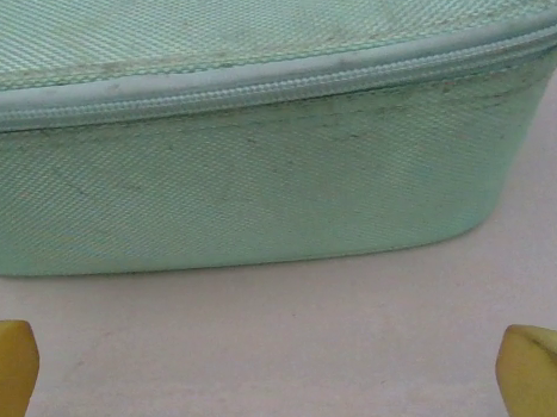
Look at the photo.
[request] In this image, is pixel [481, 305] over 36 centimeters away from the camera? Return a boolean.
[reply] false
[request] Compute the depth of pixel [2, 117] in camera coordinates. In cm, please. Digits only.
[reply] 10.4
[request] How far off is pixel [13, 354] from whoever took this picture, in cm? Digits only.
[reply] 8.7
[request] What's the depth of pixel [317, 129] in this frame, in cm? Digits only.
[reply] 11.5
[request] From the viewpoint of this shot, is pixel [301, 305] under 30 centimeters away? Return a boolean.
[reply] true
